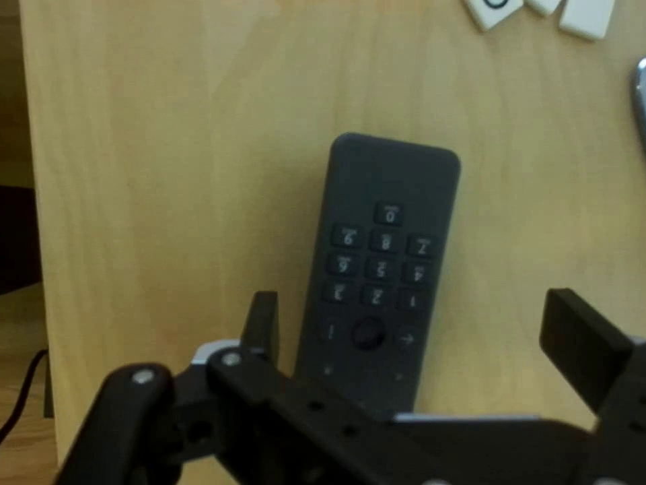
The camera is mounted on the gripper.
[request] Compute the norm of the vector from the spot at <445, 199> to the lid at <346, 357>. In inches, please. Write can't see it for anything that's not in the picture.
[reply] can't see it
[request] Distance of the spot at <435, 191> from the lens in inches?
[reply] 6.8 in.
